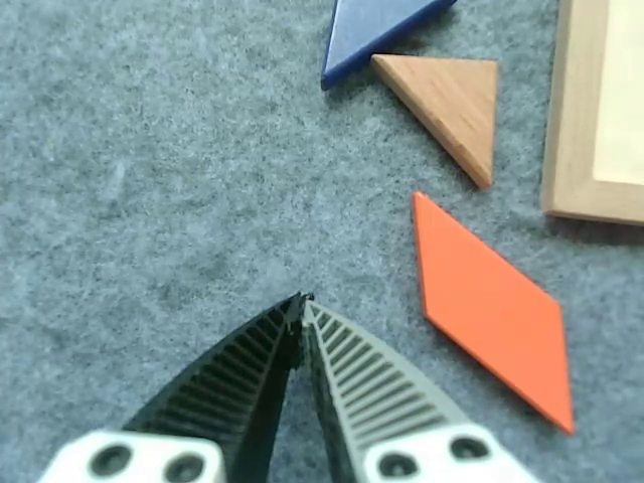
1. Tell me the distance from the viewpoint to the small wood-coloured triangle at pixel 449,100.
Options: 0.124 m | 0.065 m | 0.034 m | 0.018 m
0.124 m
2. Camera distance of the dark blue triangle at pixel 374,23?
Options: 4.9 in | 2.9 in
4.9 in
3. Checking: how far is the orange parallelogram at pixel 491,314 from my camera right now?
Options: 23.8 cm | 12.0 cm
12.0 cm
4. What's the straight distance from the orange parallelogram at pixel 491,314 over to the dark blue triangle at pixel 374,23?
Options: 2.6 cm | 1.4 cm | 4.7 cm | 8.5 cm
8.5 cm
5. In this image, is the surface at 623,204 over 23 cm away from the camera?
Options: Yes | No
No
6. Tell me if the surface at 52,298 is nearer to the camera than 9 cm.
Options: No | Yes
No
